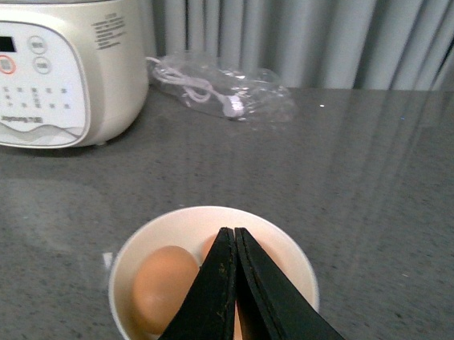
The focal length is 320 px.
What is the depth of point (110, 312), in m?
0.213
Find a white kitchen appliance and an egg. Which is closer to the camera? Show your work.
White kitchen appliance: at (44, 60), depth ≈ 30.0 cm
Egg: at (165, 275), depth ≈ 18.8 cm
Compare the depths: 18.8 < 30.0
Closer: egg
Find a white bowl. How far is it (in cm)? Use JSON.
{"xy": [185, 227], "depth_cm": 22.7}
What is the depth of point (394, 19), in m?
0.542
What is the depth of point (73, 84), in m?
0.312
